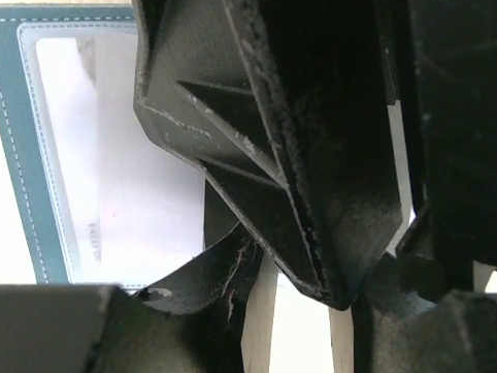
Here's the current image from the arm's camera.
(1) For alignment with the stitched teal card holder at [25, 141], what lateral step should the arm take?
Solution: 0.089 meters left.
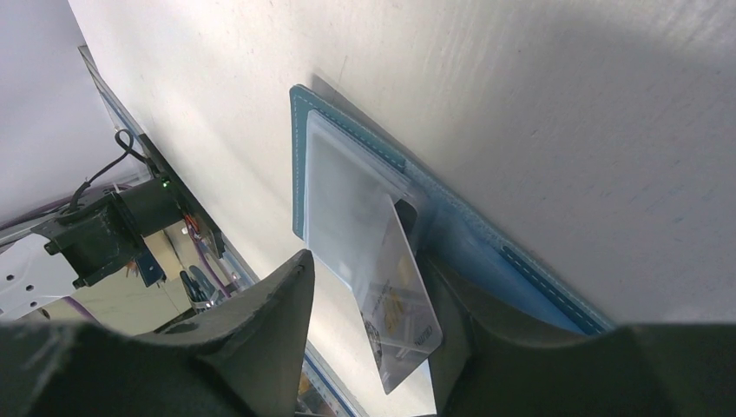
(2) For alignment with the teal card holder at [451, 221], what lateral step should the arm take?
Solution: 0.028 meters right.
